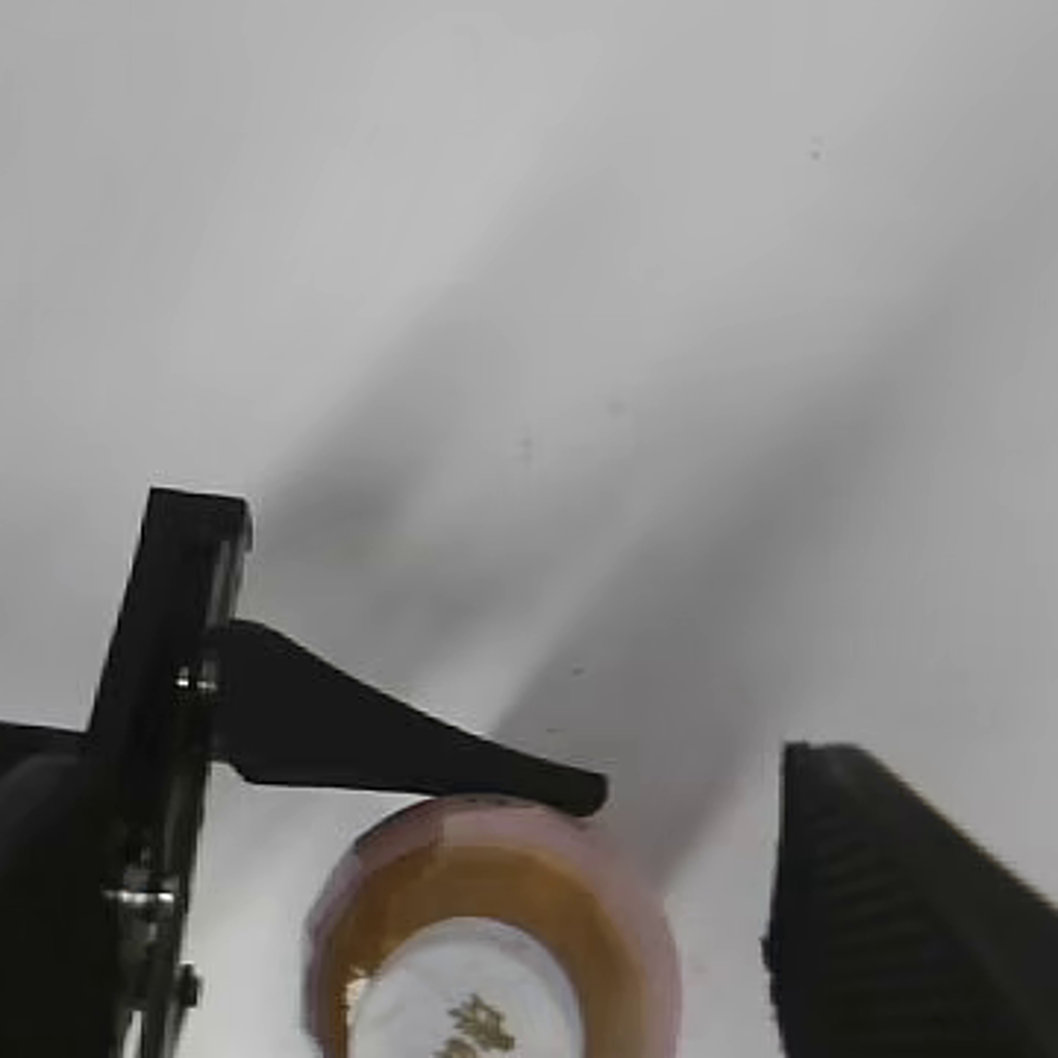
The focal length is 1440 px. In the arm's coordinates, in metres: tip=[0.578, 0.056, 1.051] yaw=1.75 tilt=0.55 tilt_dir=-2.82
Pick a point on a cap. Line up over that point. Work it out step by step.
Cap: at (465, 1041)
Where the gripper would land: (494, 790)
Offset right in the image ~ -0.002 m
Offset up in the image ~ -0.028 m
Image right, in the arm's axes = (cos(yaw), sin(yaw)) = (cos(1.75), sin(1.75)) = (-0.178, 0.984)
Image up, in the arm's axes = (-sin(yaw), cos(yaw)) = (-0.984, -0.178)
Move = offset right * image right + offset up * image up = -0.002 * (-0.178, 0.984) + (-0.028) * (-0.984, -0.178) = (0.028, 0.003) m
Goal = tip + move = (0.578, 0.056) + (0.028, 0.003) = (0.606, 0.059) m
Length of the move = sqrt(0.028**2 + 0.003**2) = 0.028 m
Lined up before the move (within 0.02 m)? 0.028 >= 0.02, so no
